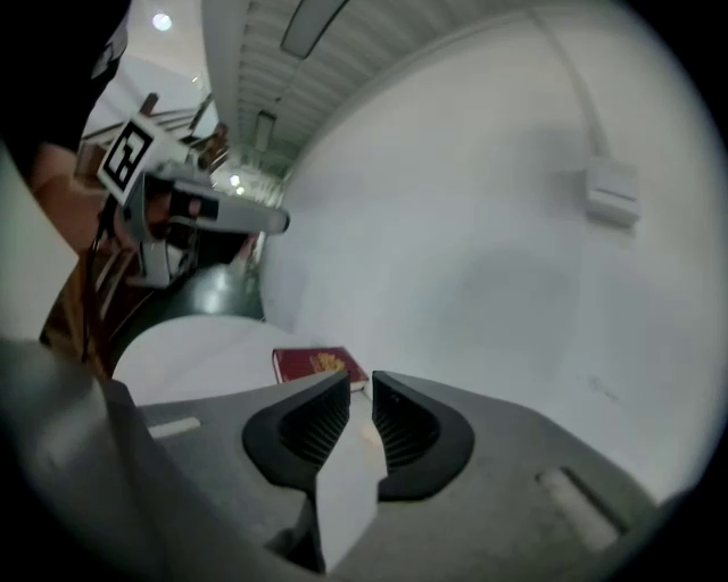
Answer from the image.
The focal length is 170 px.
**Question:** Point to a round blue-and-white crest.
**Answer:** round blue-and-white crest not found

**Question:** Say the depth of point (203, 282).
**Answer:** approx. 222.5 centimetres

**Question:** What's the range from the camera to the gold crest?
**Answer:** approx. 41.8 centimetres

